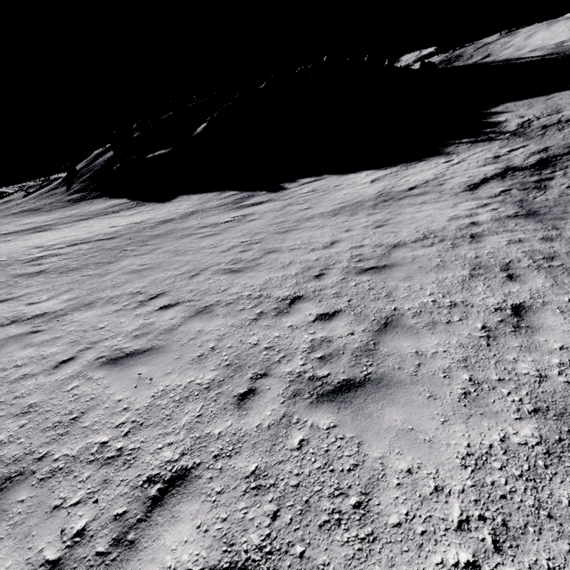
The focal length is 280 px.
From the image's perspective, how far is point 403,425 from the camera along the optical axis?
334 cm

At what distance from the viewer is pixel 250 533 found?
8.52ft

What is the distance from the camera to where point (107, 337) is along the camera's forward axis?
629 centimetres

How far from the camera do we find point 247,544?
2527 millimetres

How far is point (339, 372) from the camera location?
4.26 meters

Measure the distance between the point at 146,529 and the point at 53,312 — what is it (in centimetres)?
772

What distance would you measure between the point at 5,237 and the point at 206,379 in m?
31.8

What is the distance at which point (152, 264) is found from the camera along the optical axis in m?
11.0

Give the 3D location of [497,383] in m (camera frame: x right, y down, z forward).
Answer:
(2.74, 1.27, 3.67)

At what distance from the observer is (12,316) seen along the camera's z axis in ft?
27.3

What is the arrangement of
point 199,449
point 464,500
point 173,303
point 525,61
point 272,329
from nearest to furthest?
point 464,500 → point 199,449 → point 272,329 → point 173,303 → point 525,61

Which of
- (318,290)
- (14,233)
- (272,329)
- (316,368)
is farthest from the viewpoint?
(14,233)

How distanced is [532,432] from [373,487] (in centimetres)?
183

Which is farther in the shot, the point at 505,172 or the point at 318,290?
the point at 505,172

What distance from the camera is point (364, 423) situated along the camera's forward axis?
11.3 feet

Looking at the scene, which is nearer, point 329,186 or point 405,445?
point 405,445

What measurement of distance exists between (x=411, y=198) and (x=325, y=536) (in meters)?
14.0

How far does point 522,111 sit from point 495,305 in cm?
3039

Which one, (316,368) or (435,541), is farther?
(316,368)

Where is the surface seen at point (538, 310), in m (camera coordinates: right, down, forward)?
(4.32, 0.43, 4.86)

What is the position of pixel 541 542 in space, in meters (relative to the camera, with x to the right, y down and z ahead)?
(2.02, 2.04, 2.25)

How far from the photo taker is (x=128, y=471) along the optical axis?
10.9 ft

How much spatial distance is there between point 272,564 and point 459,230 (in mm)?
9575
